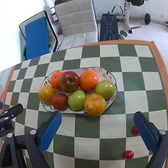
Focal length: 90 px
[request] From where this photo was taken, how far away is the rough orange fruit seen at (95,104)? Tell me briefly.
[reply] Maybe 0.220 m.
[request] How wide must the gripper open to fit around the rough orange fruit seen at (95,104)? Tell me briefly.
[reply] About 0.055 m, judging by the image.
